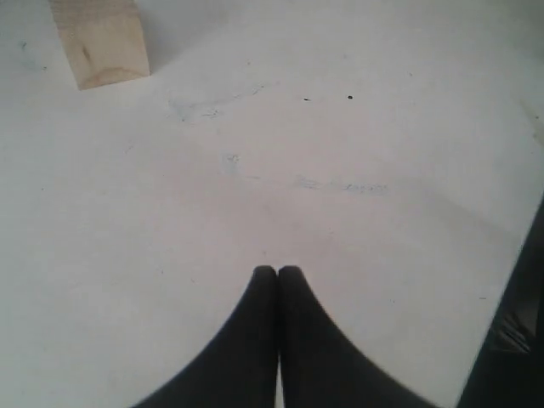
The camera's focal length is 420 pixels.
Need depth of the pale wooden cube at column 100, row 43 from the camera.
331 mm
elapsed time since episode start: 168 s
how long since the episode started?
168 s
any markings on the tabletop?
Faint dark scuffs and a few small specks
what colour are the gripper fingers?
The gripper fingers are black.
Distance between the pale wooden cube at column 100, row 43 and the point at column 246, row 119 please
130 mm
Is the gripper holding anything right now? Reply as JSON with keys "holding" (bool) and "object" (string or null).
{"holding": false, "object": null}
